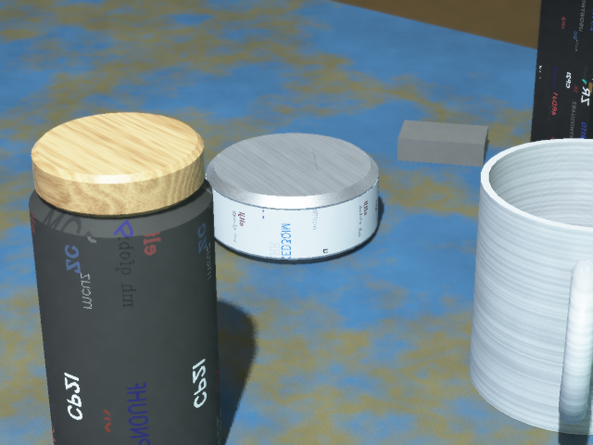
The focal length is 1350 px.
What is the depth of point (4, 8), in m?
1.01
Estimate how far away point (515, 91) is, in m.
0.85
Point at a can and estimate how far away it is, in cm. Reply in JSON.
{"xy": [294, 197], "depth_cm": 62.9}
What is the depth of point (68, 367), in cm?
46.5
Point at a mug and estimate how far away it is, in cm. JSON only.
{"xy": [536, 286], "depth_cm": 49.9}
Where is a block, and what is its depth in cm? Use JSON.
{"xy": [443, 143], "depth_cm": 74.3}
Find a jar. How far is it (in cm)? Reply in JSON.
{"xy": [127, 282], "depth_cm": 44.4}
